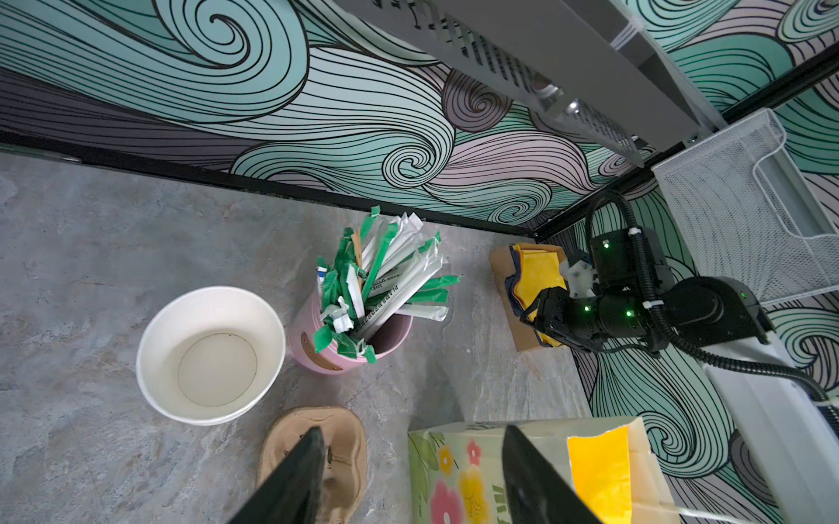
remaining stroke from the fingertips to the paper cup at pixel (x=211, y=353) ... 15.3 cm
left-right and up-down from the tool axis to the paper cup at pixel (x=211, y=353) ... left by 18.6 cm, down by 10.1 cm
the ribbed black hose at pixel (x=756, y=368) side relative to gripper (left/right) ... right
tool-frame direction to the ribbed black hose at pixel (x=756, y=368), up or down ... down
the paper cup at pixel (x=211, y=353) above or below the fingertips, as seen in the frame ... above
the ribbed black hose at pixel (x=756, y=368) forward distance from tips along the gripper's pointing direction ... 13.5 cm
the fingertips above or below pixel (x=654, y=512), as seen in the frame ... above
